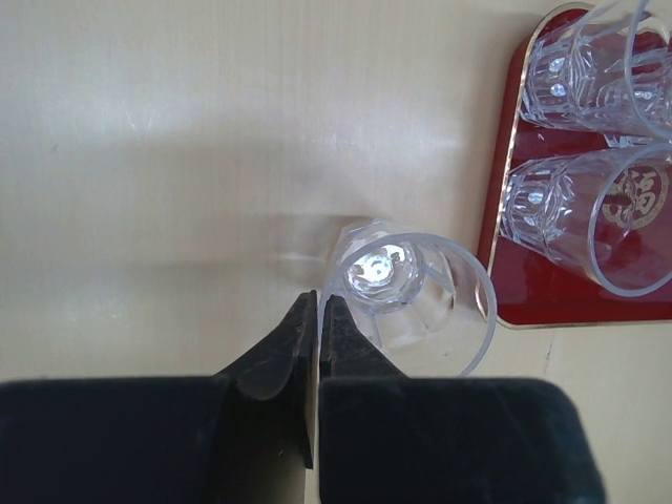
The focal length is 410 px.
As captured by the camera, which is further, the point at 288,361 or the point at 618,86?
the point at 618,86

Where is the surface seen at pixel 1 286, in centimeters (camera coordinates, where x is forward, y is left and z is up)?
(16.7, 13.9, -1.2)

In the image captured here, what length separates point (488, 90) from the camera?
21.3cm

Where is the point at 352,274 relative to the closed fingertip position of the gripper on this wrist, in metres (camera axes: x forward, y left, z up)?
(0.052, -0.012, 0.008)

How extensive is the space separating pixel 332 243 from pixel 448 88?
0.320 ft

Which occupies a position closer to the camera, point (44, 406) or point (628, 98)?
point (44, 406)

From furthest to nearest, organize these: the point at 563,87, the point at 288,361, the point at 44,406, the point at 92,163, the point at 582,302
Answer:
1. the point at 582,302
2. the point at 563,87
3. the point at 92,163
4. the point at 288,361
5. the point at 44,406

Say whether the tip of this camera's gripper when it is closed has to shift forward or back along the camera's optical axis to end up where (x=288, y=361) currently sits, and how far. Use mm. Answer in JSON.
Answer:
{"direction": "back", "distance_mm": 64}

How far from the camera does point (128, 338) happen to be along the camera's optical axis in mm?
187

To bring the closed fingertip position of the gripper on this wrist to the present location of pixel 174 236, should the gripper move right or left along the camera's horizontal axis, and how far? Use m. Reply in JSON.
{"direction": "left", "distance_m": 0.067}

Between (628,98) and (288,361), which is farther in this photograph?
(628,98)

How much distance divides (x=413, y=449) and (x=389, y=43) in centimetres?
19.9

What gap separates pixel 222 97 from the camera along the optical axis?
6.90 inches

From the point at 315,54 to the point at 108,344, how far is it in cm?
16.1

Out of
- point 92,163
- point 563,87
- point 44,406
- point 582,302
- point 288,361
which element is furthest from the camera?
point 582,302

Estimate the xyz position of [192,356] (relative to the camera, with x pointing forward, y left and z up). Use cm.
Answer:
(19.8, 7.1, -4.8)

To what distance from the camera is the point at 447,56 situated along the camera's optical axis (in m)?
0.202

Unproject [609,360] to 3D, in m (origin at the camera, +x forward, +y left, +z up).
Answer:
(0.292, -0.195, -0.074)

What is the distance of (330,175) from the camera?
0.198m

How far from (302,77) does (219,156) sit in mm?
52

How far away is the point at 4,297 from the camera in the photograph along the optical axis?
0.168 metres

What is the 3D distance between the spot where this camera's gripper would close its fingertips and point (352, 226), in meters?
0.067

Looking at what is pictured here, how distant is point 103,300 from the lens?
0.591 ft

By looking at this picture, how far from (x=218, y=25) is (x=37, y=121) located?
0.265 ft

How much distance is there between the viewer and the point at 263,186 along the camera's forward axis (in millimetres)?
190

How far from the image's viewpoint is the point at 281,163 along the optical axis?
7.47 inches

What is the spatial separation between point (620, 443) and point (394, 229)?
0.903ft
